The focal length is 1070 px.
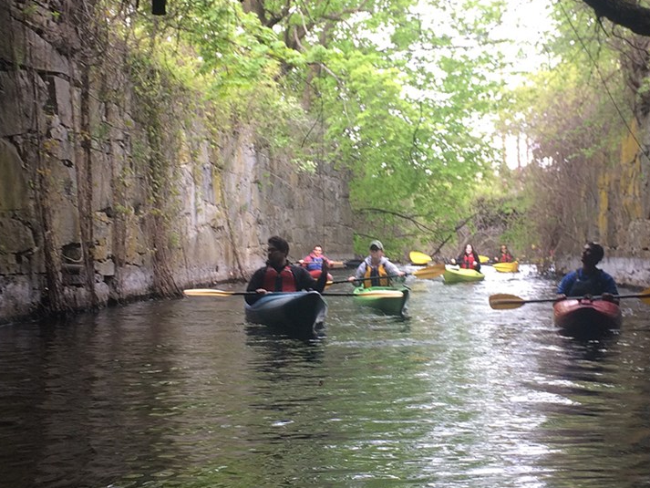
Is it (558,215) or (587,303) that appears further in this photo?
(558,215)

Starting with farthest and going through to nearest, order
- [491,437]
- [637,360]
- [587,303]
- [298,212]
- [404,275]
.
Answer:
[298,212]
[404,275]
[587,303]
[637,360]
[491,437]

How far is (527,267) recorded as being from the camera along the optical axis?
99.4 feet

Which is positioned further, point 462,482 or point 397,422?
point 397,422

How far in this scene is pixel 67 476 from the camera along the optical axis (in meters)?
4.24

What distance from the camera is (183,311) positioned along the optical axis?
13.2 meters

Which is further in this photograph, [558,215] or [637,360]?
[558,215]

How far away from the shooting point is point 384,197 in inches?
1223

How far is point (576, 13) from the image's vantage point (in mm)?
14248

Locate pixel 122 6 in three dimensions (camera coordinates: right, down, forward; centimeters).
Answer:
(-249, -293, 1335)

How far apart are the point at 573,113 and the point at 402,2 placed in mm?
5224

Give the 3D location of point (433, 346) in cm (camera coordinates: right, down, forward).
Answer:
(95, 90, 936)

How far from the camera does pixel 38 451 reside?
187 inches

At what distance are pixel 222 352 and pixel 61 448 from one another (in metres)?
3.98

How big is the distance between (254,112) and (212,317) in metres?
9.25

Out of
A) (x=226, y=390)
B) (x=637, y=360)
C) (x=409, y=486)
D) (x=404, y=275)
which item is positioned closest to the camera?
(x=409, y=486)

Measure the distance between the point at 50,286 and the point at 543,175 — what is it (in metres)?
14.1

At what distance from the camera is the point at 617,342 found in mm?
9446

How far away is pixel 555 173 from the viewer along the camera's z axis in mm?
22887

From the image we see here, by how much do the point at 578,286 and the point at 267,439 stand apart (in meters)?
6.77

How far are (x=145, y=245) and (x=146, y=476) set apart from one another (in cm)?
1095

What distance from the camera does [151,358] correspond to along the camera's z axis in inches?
324

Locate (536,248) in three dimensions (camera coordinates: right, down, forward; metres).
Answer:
(5.40, 0.12, 27.00)
